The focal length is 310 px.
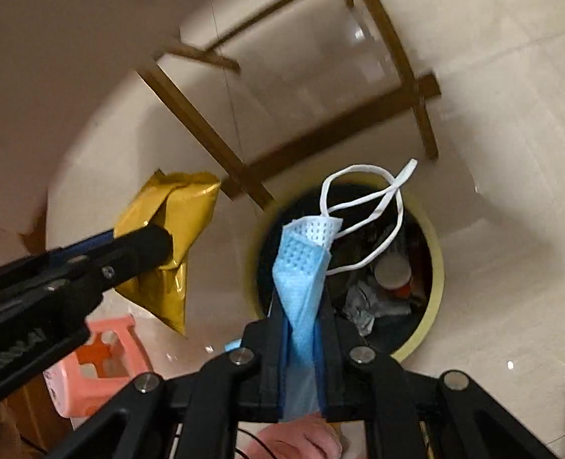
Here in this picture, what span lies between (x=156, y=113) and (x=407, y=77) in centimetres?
89.4

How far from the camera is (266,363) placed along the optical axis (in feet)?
0.249

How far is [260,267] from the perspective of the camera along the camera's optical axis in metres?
0.390

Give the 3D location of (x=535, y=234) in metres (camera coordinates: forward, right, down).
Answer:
(0.399, 0.437, 0.015)

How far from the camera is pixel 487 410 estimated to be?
50 millimetres

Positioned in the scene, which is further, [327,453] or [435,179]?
[435,179]

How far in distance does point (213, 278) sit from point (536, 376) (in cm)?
73.3

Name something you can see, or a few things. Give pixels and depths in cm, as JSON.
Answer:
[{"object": "bin", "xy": [436, 271], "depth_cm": 27.5}]

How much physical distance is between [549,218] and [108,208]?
132.3 cm

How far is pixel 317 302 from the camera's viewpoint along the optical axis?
99mm

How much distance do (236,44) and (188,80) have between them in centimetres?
20.7

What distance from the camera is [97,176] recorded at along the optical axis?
115.8 cm

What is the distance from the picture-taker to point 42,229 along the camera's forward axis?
154.3 centimetres

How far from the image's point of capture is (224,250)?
2.381ft

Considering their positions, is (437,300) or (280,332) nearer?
(280,332)

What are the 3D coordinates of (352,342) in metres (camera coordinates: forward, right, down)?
(0.084, 0.020, 0.033)

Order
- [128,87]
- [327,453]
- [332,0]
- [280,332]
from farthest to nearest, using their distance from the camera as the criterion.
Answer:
[128,87] > [332,0] > [327,453] > [280,332]

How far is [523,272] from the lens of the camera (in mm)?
404
